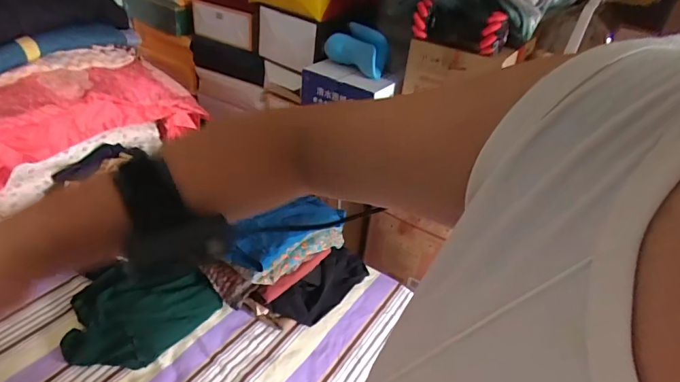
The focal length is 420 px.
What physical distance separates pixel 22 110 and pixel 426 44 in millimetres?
1051

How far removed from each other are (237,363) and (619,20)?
140.6 cm

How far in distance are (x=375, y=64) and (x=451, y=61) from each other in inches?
8.84

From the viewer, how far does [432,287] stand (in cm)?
26.4

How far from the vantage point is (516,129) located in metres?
0.224

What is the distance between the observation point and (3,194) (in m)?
1.093

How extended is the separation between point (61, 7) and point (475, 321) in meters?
1.369

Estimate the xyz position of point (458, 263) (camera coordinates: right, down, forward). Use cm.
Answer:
(7.0, 4.3, 24.9)

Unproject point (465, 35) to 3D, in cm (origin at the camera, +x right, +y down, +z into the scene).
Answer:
(34.1, -42.2, 114.5)

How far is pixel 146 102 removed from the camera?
133.1cm

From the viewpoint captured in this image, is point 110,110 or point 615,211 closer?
point 615,211

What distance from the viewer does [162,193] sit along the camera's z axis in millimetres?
296

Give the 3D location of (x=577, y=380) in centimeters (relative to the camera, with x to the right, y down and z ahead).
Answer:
(10.2, 8.1, 18.0)

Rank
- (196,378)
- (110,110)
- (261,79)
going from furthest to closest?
(261,79) → (110,110) → (196,378)

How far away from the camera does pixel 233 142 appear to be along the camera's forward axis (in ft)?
1.092

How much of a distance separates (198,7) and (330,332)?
1.200 metres

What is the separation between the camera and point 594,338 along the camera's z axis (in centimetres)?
17.9

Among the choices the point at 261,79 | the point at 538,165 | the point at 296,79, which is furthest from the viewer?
the point at 261,79

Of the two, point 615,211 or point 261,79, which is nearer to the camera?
point 615,211

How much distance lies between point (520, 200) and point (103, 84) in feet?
4.245

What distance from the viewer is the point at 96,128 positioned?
4.055ft

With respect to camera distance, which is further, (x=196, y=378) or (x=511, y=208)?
(x=196, y=378)

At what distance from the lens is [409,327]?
276 millimetres
